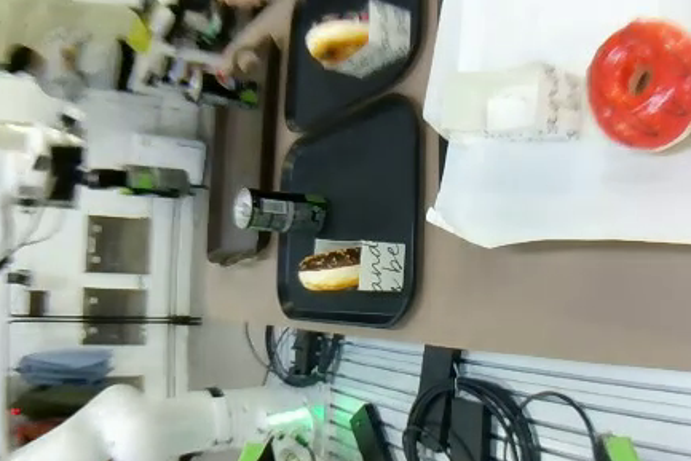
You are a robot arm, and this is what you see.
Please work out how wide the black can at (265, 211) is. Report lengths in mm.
50
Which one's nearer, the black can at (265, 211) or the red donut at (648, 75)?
red donut
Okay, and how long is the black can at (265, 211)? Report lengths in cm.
12
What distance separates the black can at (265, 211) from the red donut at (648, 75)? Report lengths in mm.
486
